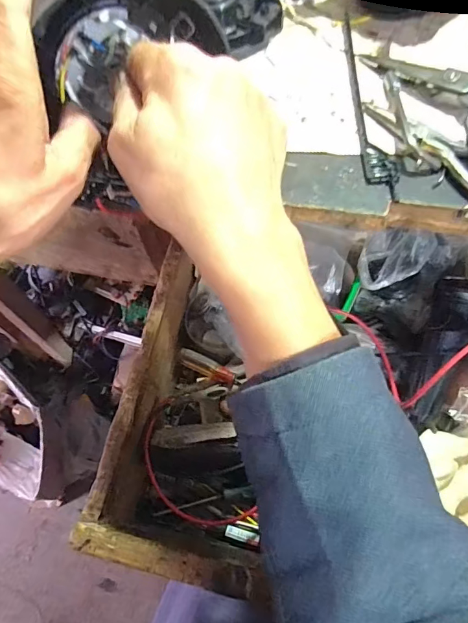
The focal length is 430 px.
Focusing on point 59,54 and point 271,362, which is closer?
point 271,362

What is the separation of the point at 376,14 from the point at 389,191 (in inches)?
8.63

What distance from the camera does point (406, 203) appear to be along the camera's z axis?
302 mm

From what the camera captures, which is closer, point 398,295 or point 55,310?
point 398,295

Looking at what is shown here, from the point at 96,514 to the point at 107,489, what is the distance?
19 mm

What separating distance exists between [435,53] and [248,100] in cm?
24.5

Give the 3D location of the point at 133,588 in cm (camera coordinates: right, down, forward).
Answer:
(-20.6, 56.7, 88.3)

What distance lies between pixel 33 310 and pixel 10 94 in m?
0.80

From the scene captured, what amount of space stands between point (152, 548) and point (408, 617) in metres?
0.19

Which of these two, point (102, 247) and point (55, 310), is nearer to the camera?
point (102, 247)

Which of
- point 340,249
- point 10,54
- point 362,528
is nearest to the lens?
point 362,528

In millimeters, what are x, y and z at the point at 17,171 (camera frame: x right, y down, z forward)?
(-110, -71, 219)

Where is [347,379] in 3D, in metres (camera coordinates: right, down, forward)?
(0.052, 0.031, 0.197)

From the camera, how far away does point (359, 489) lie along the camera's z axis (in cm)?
18.7

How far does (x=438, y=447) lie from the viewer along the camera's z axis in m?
0.38

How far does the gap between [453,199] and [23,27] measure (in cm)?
27.9

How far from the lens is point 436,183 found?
30.5cm

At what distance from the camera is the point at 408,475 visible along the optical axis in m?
0.20

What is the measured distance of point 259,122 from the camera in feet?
0.75

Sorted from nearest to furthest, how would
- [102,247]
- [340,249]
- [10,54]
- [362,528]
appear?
[362,528]
[10,54]
[340,249]
[102,247]

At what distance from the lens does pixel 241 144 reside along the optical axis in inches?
8.43

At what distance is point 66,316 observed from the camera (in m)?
0.93

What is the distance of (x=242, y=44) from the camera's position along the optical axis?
0.40 meters
